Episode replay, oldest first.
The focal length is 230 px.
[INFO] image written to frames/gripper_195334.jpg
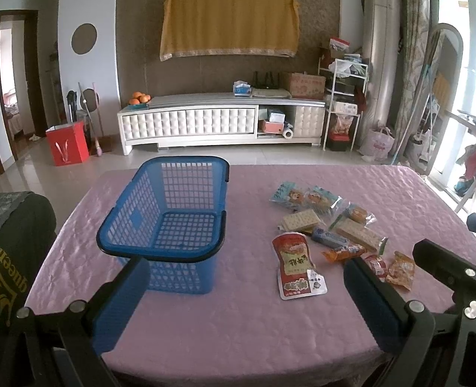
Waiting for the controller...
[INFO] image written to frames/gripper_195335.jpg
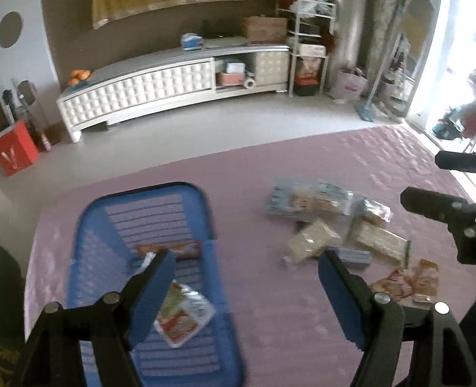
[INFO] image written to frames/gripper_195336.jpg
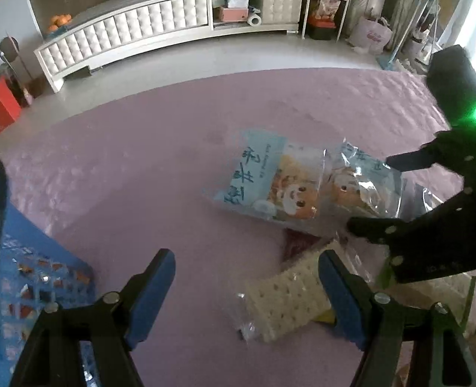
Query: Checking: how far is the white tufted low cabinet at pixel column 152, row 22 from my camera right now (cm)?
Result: 96.4 centimetres
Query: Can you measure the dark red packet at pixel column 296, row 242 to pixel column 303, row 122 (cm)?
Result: 13.3 centimetres
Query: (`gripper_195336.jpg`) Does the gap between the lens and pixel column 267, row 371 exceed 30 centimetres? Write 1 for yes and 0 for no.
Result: 0
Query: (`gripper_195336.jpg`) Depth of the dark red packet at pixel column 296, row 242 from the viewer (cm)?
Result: 17.1 centimetres
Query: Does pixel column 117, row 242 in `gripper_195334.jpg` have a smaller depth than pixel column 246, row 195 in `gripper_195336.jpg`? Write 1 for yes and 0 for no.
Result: 0
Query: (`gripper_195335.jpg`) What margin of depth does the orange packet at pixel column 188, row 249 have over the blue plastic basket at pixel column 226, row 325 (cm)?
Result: 17.0 centimetres
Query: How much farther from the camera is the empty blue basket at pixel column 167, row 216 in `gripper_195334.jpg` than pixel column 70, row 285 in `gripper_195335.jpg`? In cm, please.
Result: 30.2 centimetres
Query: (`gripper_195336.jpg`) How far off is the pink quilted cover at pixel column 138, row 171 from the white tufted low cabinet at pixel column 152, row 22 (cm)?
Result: 127.5 centimetres
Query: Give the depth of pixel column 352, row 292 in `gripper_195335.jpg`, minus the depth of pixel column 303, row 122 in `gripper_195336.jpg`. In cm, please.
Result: -15.9 centimetres
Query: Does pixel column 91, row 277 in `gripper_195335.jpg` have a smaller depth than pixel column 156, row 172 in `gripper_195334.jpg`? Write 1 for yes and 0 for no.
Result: 1
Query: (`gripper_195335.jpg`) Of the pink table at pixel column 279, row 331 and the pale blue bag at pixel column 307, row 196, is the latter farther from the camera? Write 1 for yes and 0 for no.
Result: 1
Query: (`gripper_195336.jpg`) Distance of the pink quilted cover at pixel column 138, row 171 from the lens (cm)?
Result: 20.5 centimetres
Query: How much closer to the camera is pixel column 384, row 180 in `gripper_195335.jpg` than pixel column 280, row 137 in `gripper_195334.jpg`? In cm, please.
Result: 137.8 centimetres
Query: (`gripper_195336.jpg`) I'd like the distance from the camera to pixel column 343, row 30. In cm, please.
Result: 118.7 centimetres
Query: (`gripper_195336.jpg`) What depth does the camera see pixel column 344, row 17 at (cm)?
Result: 107.7 centimetres
